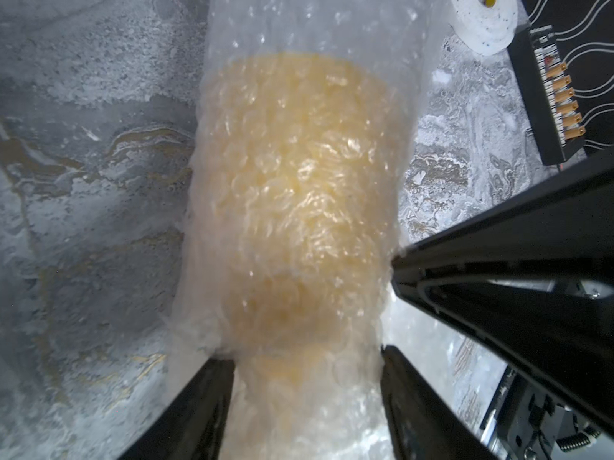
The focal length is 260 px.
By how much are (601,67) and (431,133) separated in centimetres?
31.2

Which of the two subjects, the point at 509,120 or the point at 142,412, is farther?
the point at 509,120

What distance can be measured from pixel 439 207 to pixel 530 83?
0.197 m

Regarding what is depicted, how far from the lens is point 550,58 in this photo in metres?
0.276

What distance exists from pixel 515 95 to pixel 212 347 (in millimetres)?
372

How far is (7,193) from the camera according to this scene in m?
0.111

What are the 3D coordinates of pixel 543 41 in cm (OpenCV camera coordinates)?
(26.5, -19.7, 27.6)

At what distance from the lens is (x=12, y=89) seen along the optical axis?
4.40 inches

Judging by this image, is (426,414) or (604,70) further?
(604,70)

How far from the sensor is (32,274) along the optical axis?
11.3 cm

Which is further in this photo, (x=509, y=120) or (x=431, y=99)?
(x=509, y=120)

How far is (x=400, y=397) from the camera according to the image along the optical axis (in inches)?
3.13

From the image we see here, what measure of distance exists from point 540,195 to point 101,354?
0.176m

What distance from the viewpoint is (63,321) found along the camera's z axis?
0.117 meters

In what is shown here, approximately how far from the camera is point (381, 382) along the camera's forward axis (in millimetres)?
101

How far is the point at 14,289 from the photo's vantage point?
4.37 inches

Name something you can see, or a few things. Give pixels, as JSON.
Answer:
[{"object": "yellow goblet", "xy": [296, 190]}]

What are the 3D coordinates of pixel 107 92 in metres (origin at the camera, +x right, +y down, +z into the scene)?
(-0.099, -0.064, 0.126)
